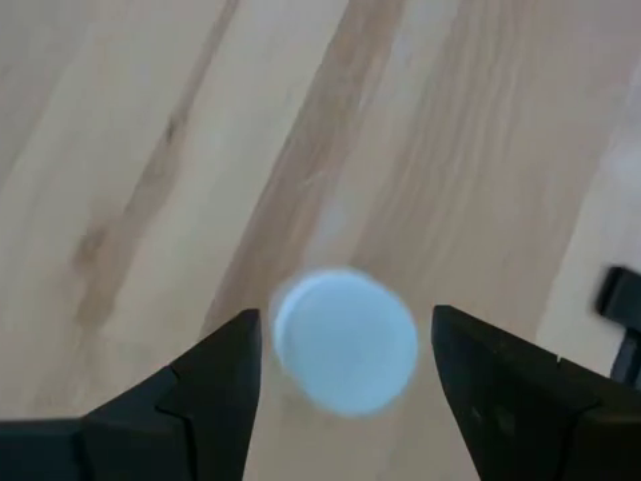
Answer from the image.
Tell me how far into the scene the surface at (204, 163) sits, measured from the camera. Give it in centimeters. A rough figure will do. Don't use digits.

seventeen centimetres

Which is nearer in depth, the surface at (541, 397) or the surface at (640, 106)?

the surface at (541, 397)

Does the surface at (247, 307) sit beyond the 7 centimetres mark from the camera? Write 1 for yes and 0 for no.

1

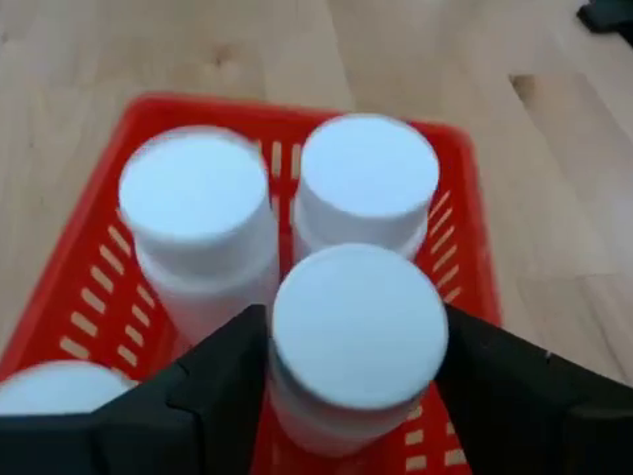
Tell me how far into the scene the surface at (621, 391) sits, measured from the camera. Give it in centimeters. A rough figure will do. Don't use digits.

six centimetres

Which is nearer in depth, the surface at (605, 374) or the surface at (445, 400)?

the surface at (445, 400)

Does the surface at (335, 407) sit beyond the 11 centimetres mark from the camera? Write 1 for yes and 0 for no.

0

